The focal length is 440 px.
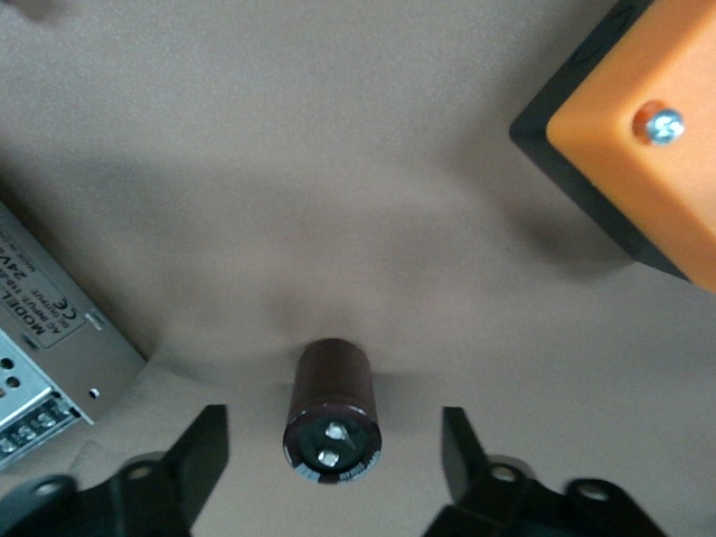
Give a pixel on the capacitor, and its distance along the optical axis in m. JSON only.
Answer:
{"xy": [333, 408], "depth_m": 0.125}

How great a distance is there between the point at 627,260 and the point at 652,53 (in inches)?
3.55

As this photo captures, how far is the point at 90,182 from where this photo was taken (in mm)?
147

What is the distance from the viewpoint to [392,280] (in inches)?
6.40

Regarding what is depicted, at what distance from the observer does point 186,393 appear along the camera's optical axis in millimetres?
172

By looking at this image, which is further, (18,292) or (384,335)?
(384,335)

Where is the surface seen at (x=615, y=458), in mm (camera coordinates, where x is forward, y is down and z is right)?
(191, 82, 113)

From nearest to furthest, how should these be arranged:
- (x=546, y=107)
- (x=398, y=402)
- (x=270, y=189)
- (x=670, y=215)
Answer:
(x=670, y=215) < (x=546, y=107) < (x=270, y=189) < (x=398, y=402)

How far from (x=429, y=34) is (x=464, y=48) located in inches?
0.50

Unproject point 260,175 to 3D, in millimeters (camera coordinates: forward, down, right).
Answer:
(150, -34, -35)

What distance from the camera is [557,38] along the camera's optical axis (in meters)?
0.141

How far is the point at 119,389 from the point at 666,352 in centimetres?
21.0

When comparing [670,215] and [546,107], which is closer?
[670,215]

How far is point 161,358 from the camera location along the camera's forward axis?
0.167m

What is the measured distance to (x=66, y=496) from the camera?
0.100 m

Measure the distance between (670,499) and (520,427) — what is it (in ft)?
0.281

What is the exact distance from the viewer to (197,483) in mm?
127

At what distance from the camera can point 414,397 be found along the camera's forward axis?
17.7 centimetres
